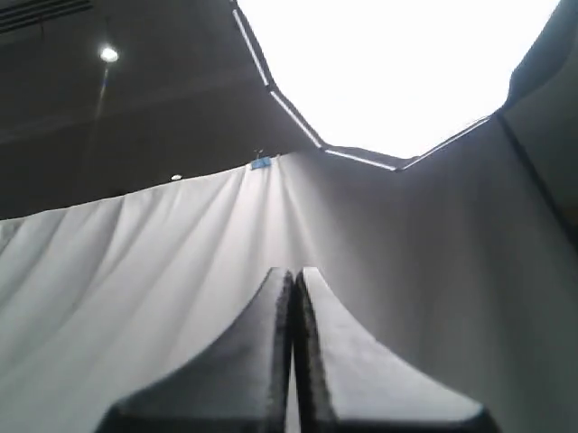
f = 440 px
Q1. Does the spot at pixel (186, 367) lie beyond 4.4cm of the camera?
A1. Yes

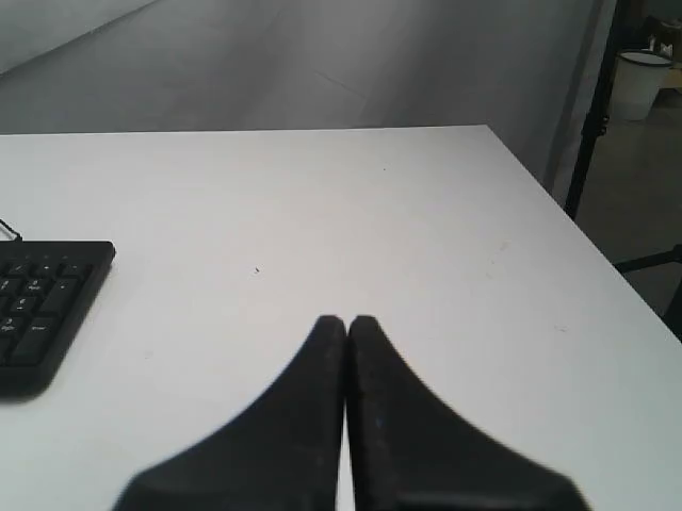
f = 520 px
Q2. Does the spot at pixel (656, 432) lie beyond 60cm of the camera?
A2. No

